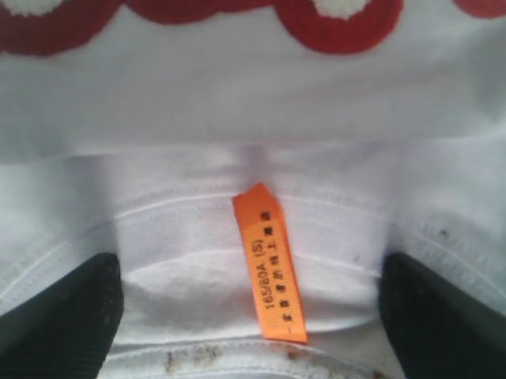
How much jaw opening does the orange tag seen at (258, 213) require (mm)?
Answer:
12 mm
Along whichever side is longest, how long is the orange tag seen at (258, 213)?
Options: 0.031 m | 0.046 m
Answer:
0.046 m
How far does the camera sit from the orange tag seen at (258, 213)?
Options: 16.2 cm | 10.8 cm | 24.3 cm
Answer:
10.8 cm
